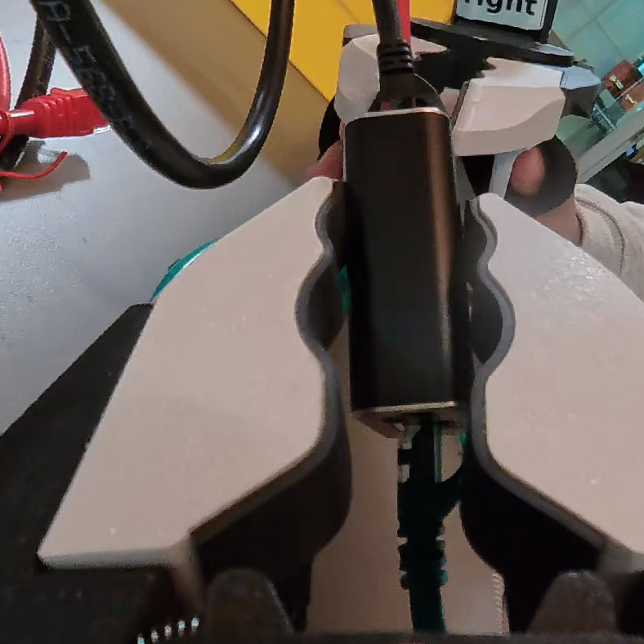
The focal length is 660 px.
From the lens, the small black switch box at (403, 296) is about 4.6 in away.
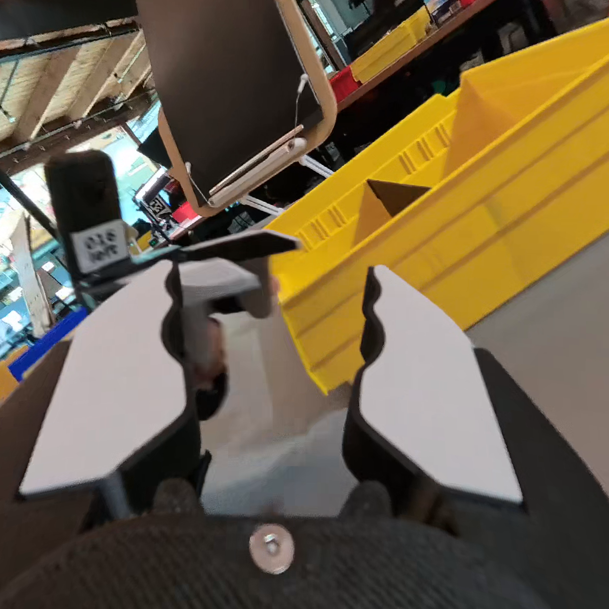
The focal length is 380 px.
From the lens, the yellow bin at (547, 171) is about 9.0 in away.
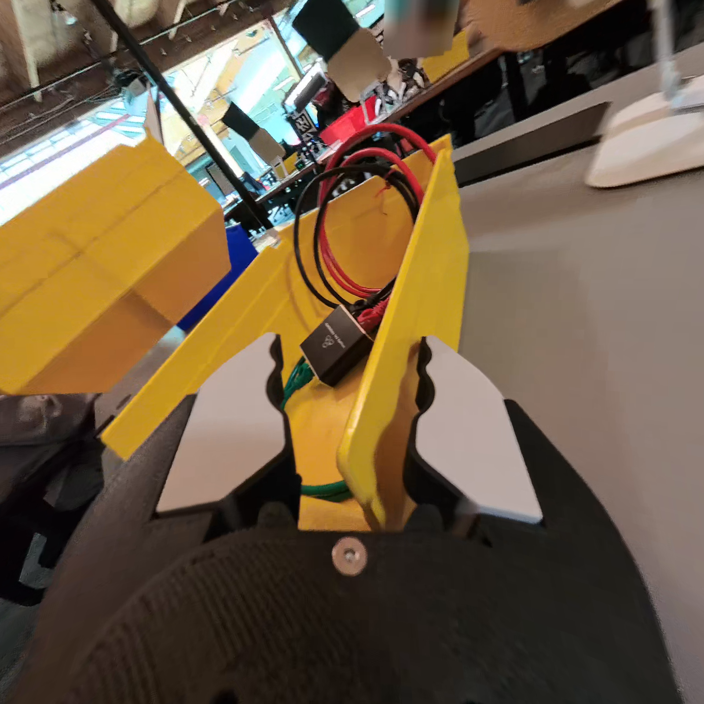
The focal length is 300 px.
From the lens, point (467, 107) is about 59.7 in away.
